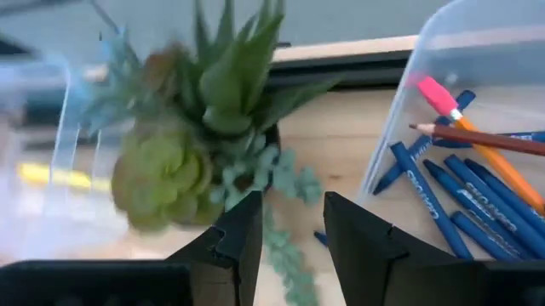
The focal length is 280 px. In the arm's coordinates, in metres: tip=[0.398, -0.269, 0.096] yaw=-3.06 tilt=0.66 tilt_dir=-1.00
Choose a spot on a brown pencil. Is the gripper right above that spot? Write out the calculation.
Brown pencil: at (461, 135)
Where the gripper would land: (330, 206)
Error right in the image ≈ 0.078 m
Error up in the image ≈ 0.038 m
Image right, in the arm's axes = (cos(yaw), sin(yaw)) = (cos(-3.06), sin(-3.06)) = (-0.997, -0.082)
Image up, in the arm's axes = (-sin(yaw), cos(yaw)) = (0.082, -0.997)
Move = error right × image right + error up × image up = 0.078 × (-0.997, -0.082) + 0.038 × (0.082, -0.997) = (-0.075, -0.044) m
New position = tip + move = (0.398, -0.269) + (-0.075, -0.044) = (0.323, -0.313) m
Distance to move = √((-0.075)² + (-0.044)²) = 0.087 m
Lined up (within 0.02 m)? 0.087 ≥ 0.02, so no
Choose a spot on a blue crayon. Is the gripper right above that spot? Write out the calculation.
Blue crayon: at (502, 212)
Where the gripper would land: (330, 206)
Error right in the image ≈ 0.098 m
Error up in the image ≈ -0.004 m
Image right, in the arm's axes = (cos(yaw), sin(yaw)) = (cos(-3.06), sin(-3.06)) = (-0.997, -0.082)
Image up, in the arm's axes = (-sin(yaw), cos(yaw)) = (0.082, -0.997)
Move = error right × image right + error up × image up = 0.098 × (-0.997, -0.082) + (-0.004) × (0.082, -0.997) = (-0.098, -0.004) m
New position = tip + move = (0.398, -0.269) + (-0.098, -0.004) = (0.300, -0.273) m
Distance to move = √((-0.098)² + (-0.004)²) = 0.098 m
Lined up (within 0.02 m)? 0.098 ≥ 0.02, so no
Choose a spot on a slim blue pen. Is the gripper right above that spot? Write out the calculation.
Slim blue pen: at (485, 240)
Where the gripper would land: (330, 206)
Error right in the image ≈ 0.090 m
Error up in the image ≈ -0.020 m
Image right, in the arm's axes = (cos(yaw), sin(yaw)) = (cos(-3.06), sin(-3.06)) = (-0.997, -0.082)
Image up, in the arm's axes = (-sin(yaw), cos(yaw)) = (0.082, -0.997)
Move = error right × image right + error up × image up = 0.090 × (-0.997, -0.082) + (-0.020) × (0.082, -0.997) = (-0.091, 0.013) m
New position = tip + move = (0.398, -0.269) + (-0.091, 0.013) = (0.307, -0.256) m
Distance to move = √((-0.091)² + 0.013²) = 0.092 m
Lined up (within 0.02 m)? 0.092 ≥ 0.02, so no
